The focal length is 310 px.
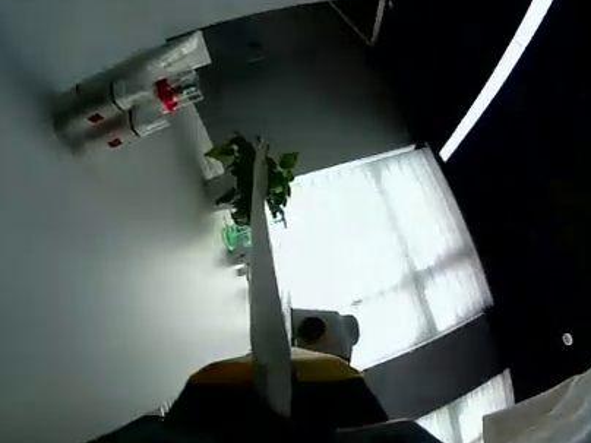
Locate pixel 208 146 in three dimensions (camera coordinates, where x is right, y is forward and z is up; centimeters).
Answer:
(-43.0, 146.0, 37.0)

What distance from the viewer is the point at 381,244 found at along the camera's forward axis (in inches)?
102.74

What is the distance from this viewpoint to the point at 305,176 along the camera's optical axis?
269.4 cm

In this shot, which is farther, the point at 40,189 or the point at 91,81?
the point at 91,81

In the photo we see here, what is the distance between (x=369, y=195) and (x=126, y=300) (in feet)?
8.48

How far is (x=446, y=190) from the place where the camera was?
278.7 cm

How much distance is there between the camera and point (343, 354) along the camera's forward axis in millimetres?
261

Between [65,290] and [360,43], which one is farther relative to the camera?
[360,43]

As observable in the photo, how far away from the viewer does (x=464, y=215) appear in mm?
2706

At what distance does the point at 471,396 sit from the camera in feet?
7.05

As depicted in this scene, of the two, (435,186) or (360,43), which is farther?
(360,43)

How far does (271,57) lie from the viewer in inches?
118.12

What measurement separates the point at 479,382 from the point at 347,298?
61.19 inches

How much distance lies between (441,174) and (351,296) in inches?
59.17

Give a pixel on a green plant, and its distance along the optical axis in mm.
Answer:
(242, 160), 1116 mm

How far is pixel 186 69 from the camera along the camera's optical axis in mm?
303

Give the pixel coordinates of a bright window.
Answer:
[379,247]

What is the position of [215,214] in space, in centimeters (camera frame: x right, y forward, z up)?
(-31.3, 118.7, 2.8)

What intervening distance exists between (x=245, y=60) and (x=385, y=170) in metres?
1.86
